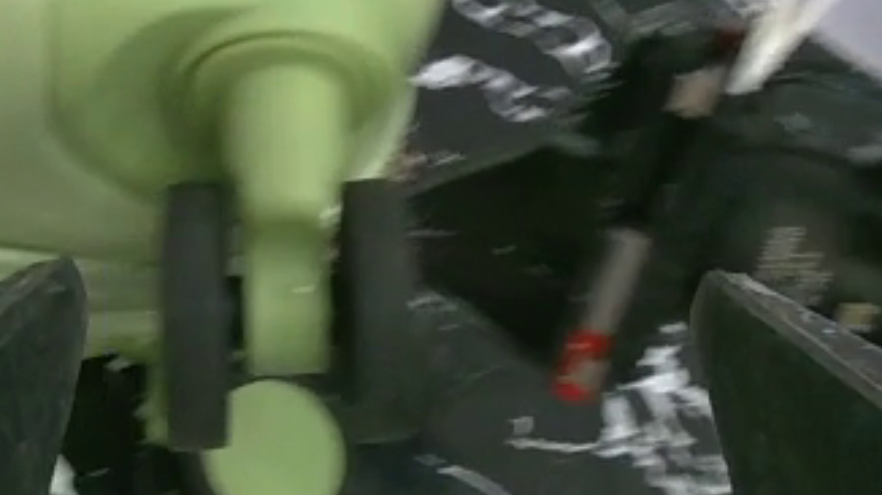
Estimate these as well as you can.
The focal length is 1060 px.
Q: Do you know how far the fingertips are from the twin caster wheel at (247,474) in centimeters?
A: 19.4 cm.
